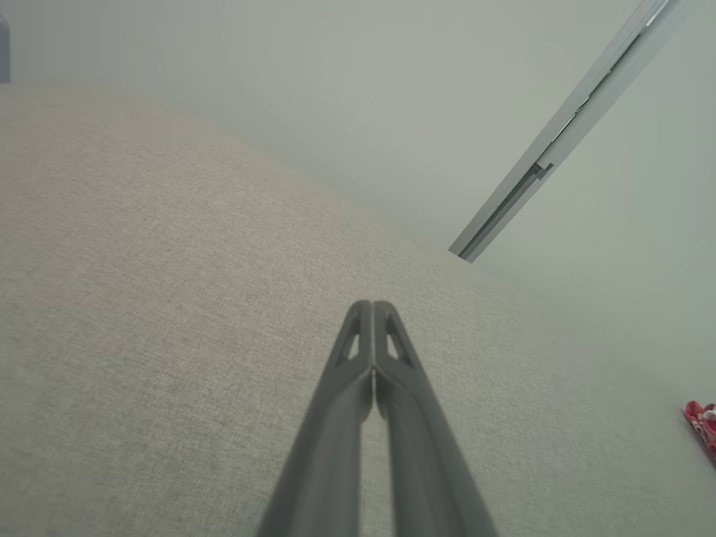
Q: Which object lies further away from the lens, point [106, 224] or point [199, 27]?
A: Point [199, 27]
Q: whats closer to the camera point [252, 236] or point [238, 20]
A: Point [252, 236]
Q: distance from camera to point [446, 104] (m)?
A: Approximately 0.652 metres
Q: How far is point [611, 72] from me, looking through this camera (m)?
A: Approximately 0.602 metres
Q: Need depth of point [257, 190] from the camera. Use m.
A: Approximately 0.350 metres
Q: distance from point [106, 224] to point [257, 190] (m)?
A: Approximately 0.139 metres
